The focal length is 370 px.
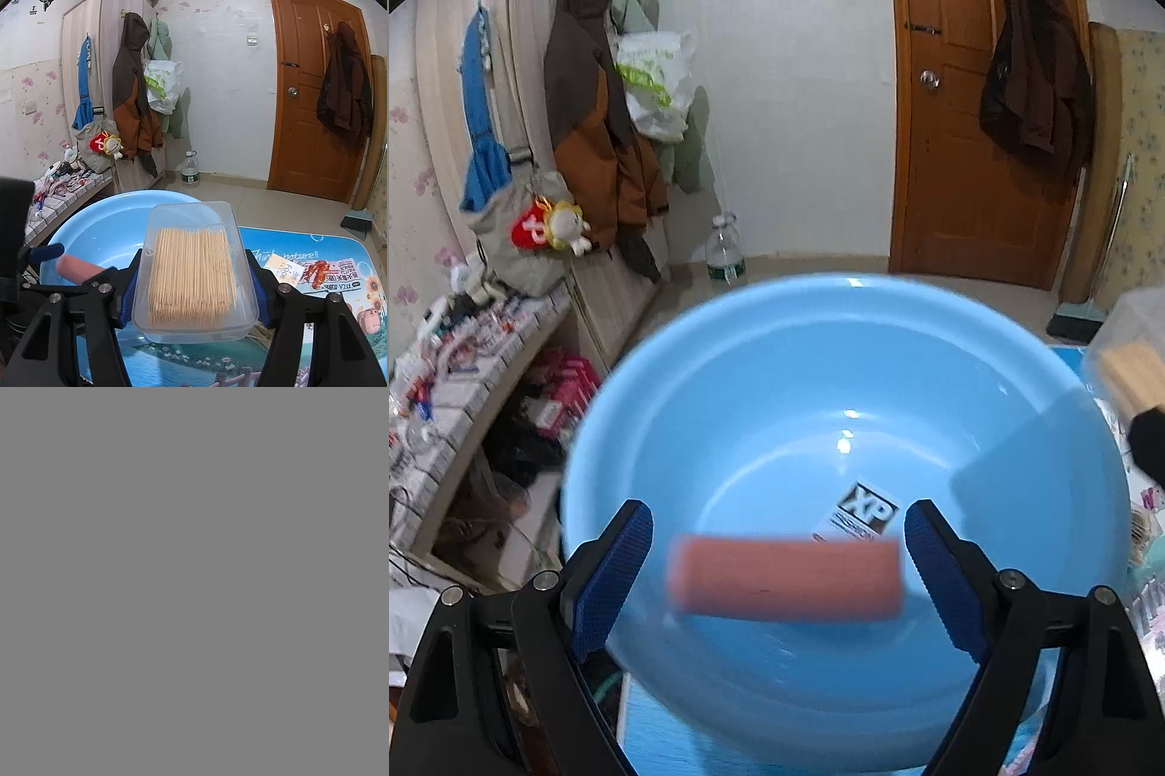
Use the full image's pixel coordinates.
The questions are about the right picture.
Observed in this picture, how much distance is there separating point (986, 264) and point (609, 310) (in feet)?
5.274

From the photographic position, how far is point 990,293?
1447mm

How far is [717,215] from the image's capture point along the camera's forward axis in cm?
145.5

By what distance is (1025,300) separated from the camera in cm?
140.9

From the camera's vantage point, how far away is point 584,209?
742mm

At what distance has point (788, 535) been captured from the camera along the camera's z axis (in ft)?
0.681

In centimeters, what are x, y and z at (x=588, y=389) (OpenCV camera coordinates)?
(-57.4, 0.2, 101.7)

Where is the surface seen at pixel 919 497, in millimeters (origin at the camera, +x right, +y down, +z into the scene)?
(91, 70, 216)

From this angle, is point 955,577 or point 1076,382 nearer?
point 955,577

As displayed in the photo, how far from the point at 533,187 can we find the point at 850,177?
1160 millimetres

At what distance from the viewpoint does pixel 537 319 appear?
29.43 inches

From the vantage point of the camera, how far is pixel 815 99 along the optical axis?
42.07 inches

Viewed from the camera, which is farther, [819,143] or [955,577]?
[819,143]

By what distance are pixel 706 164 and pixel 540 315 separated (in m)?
0.820

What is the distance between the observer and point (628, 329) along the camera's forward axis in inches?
48.99

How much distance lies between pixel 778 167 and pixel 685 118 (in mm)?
536

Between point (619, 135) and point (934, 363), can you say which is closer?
point (934, 363)
